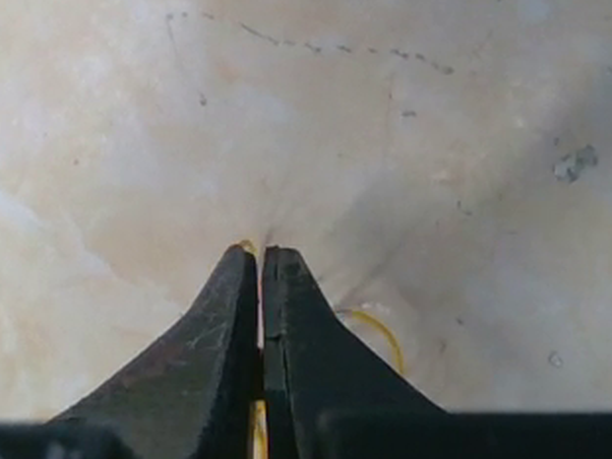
[INFO] the spot at (x=36, y=148) camera range: 8 inches
[INFO] deeper of the spot at (x=406, y=134) and the spot at (x=73, y=194): the spot at (x=73, y=194)
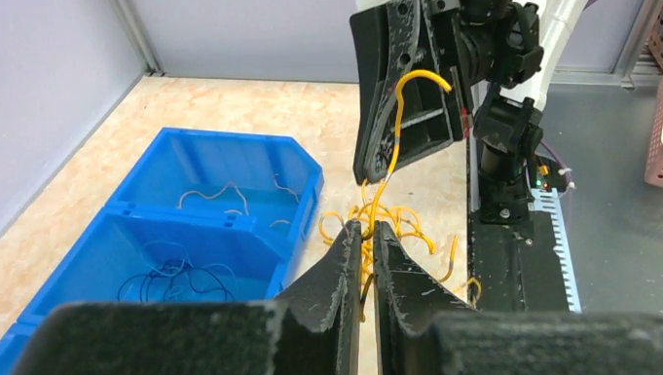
[INFO] the spot at (x=21, y=129) camera range: 29 inches
[INFO] deeper of the spot at (x=272, y=73) and the spot at (x=72, y=1): the spot at (x=272, y=73)
